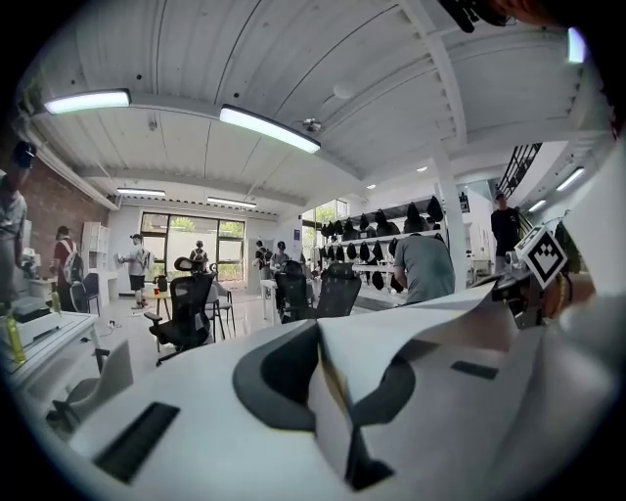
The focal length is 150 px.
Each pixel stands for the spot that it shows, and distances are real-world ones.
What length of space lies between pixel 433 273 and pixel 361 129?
6.386ft

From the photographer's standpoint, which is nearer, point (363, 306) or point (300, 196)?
point (363, 306)

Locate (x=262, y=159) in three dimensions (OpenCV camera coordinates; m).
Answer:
(-0.910, -1.529, 2.208)

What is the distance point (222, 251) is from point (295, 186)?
275.6 centimetres

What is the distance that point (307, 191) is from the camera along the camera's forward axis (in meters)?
3.508

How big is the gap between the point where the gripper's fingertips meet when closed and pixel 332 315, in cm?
142.6

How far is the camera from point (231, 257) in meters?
3.955

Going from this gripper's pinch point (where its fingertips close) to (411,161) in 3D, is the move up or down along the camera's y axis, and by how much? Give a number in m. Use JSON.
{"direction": "up", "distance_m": 1.431}

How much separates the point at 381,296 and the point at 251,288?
3.713 meters

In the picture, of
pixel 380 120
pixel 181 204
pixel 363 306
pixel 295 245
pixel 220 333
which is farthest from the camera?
pixel 295 245

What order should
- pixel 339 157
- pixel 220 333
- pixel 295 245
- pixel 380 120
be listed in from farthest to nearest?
pixel 295 245
pixel 339 157
pixel 220 333
pixel 380 120

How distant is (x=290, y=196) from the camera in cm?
375.5

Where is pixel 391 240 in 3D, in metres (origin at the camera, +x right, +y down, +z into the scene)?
(0.983, -0.108, 1.790)

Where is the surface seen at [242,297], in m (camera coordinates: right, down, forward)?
(-2.098, 1.406, 3.813)

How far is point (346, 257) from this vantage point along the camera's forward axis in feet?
7.758

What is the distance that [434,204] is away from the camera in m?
1.321

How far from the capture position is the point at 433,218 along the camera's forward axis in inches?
53.46

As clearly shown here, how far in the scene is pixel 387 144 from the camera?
1835mm

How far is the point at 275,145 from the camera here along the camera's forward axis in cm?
190.9

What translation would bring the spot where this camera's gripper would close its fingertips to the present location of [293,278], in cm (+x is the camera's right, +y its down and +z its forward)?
(-24.3, 26.5, 142.6)

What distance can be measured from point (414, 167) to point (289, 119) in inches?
79.56

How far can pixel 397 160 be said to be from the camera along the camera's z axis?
2.092 m

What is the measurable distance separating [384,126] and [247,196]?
2988 mm

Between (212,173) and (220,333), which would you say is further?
(212,173)

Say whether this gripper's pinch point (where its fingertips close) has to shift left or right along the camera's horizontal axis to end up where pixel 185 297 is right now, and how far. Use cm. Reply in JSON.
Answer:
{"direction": "left", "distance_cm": 114.7}

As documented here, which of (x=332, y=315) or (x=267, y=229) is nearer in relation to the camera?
(x=332, y=315)

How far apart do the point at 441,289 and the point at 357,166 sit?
2505 millimetres
